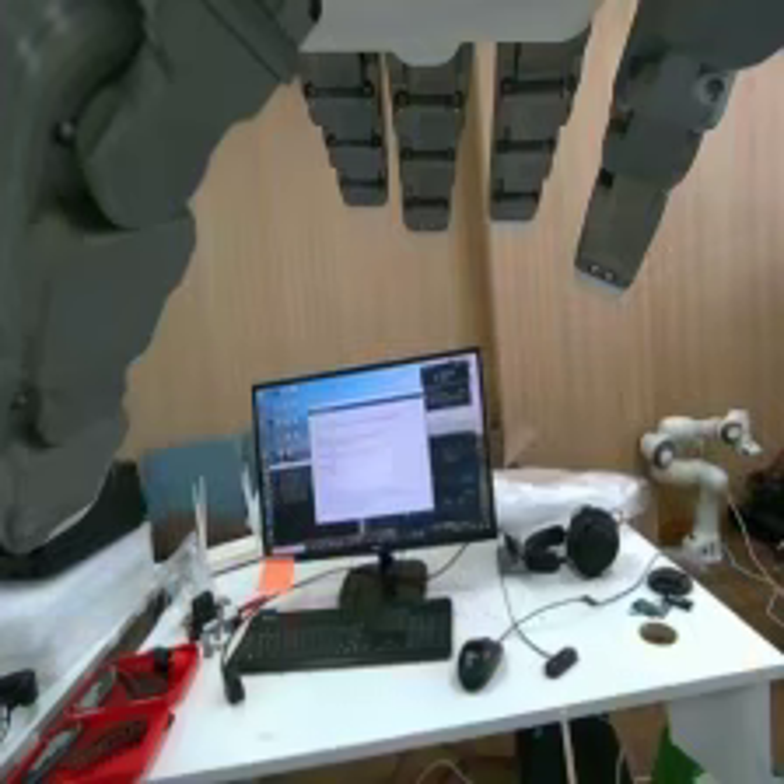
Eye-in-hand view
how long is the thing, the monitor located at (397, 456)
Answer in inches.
About 20.8 inches.
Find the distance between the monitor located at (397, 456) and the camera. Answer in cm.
I'd say 109.1 centimeters.
